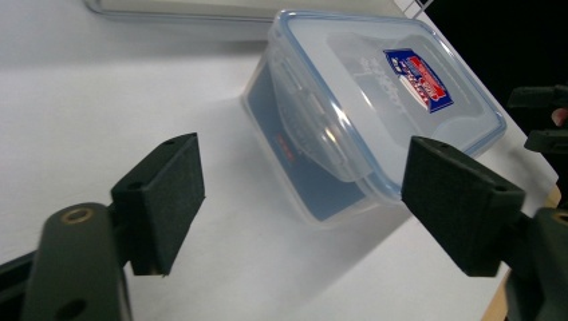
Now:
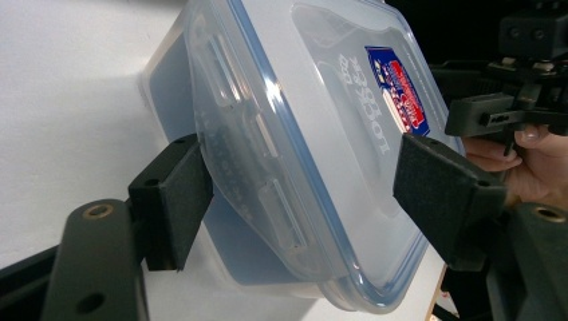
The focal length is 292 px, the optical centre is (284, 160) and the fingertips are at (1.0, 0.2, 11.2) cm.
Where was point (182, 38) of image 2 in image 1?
[266, 64]
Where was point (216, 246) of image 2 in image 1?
[296, 189]
